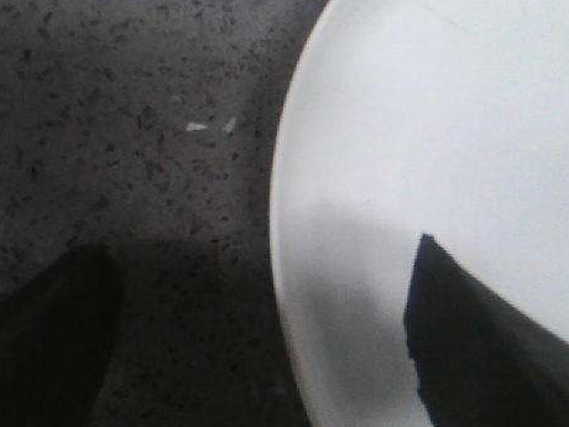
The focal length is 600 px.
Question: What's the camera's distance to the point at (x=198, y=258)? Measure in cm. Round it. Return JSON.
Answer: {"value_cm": 14}

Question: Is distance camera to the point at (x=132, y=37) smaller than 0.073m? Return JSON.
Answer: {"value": false}

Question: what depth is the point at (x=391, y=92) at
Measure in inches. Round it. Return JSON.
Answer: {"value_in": 6}

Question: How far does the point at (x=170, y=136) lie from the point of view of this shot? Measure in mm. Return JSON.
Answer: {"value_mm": 139}

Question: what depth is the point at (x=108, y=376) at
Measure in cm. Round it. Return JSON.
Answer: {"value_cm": 13}

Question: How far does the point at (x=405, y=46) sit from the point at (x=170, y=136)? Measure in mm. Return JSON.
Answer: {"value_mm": 66}

